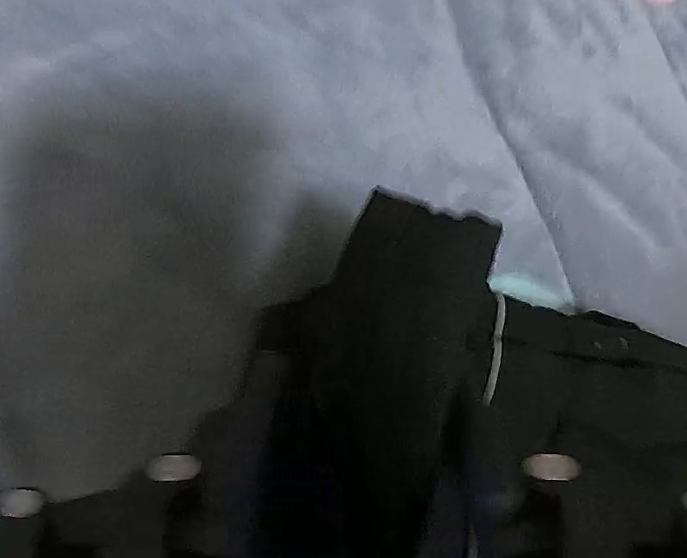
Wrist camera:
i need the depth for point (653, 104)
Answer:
~29.0 cm.
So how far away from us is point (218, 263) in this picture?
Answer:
~16.2 cm.
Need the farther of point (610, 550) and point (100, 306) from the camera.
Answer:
Point (100, 306).
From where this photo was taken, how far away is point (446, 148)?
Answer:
~20.7 cm.
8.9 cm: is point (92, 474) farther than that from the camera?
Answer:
Yes.
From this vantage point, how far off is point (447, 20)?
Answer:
~21.7 cm.
